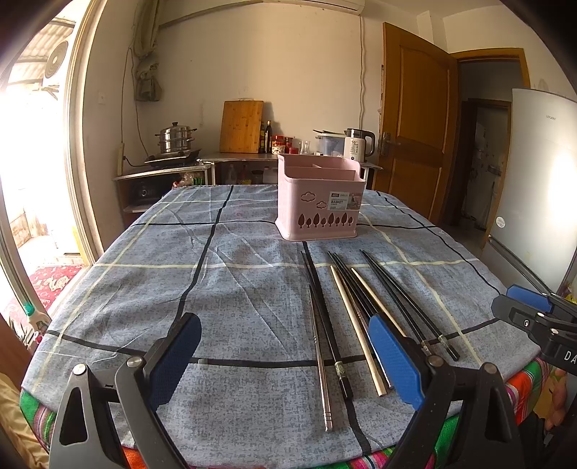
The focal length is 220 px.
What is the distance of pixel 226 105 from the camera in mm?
1416

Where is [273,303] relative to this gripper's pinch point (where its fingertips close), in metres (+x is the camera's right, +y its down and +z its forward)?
(-0.014, 0.024, 0.121)

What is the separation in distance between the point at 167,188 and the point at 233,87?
95.5 centimetres

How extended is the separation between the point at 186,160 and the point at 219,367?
1.394 meters

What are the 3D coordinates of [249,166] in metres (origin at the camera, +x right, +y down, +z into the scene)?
(-0.282, -0.658, 1.594)

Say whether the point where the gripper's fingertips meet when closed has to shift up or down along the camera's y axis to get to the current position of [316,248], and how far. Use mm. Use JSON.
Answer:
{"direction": "up", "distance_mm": 42}

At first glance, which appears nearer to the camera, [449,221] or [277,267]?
[277,267]

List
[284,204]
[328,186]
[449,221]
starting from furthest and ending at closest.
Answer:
[449,221]
[284,204]
[328,186]

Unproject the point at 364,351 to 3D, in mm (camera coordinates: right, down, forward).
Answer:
(77, 98, 194)

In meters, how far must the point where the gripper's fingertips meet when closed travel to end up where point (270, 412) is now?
0.091

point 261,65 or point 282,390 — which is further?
point 261,65

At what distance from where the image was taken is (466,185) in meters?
2.370

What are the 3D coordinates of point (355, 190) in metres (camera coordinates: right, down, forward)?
(0.124, -0.110, 0.371)

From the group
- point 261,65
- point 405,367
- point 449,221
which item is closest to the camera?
point 405,367

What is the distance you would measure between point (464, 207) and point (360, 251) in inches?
138.84

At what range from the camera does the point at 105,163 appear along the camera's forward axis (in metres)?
0.999

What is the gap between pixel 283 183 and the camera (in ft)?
1.221

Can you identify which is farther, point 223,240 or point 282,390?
point 223,240

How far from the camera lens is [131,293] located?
239 mm

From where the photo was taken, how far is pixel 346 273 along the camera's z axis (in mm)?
307

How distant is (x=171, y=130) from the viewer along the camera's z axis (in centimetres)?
120.1

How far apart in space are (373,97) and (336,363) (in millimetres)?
2053

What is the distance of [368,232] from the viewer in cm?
43.1

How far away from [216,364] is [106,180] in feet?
5.081

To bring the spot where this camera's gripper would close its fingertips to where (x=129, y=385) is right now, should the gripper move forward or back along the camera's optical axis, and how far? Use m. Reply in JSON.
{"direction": "back", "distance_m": 0.081}

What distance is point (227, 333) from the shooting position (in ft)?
0.677

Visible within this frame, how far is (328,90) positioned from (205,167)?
1.172m
